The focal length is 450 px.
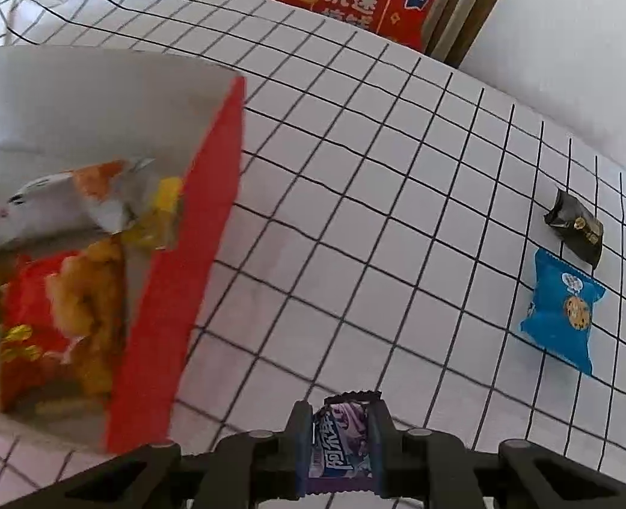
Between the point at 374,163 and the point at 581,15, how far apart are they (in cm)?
85.5

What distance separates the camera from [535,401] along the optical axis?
0.280 metres

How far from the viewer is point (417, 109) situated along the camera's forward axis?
16.02 inches

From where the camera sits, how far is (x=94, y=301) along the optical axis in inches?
8.51

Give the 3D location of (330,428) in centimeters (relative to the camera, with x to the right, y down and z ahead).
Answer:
(0.5, 4.8, 11.9)

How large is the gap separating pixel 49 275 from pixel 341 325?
0.593 ft

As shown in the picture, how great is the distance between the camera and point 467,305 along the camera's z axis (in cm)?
31.1

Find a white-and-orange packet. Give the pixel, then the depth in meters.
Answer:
(67,199), 0.249 meters

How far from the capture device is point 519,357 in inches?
11.64

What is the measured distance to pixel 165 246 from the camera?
185mm

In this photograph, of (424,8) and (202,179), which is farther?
(424,8)

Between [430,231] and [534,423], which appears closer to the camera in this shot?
[534,423]

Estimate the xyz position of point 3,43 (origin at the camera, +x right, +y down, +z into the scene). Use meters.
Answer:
(-0.346, -0.246, 0.374)

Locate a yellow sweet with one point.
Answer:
(160, 211)

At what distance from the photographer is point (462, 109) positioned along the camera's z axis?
0.420 m

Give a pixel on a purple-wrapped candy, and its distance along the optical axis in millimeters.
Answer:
[344, 446], 113 millimeters

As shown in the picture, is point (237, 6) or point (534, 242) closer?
point (534, 242)

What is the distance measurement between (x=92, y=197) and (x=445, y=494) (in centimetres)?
25.1

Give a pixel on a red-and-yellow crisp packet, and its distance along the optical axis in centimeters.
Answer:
(55,319), 19.8 centimeters

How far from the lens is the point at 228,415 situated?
24.9 centimetres

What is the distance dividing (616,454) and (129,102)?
439 mm
